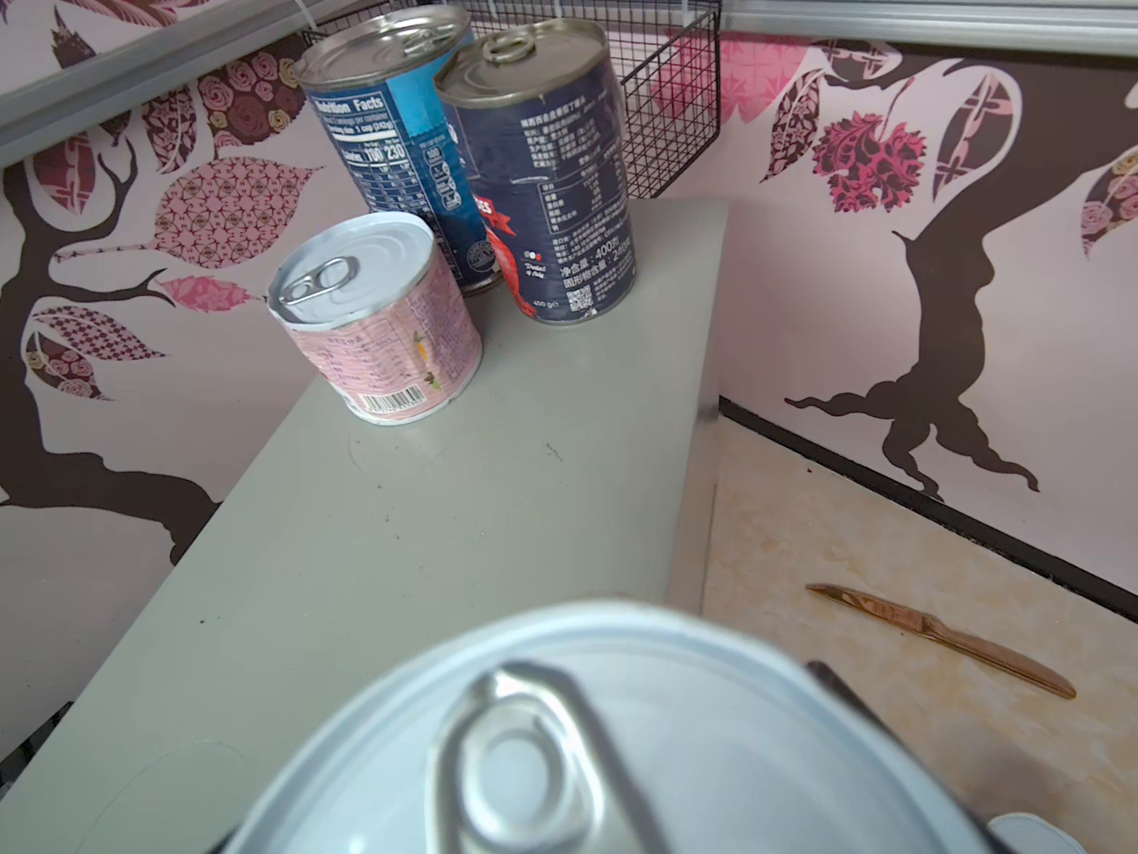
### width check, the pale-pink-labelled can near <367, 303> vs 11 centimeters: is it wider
No

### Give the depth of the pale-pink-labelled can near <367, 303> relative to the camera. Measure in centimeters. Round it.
20

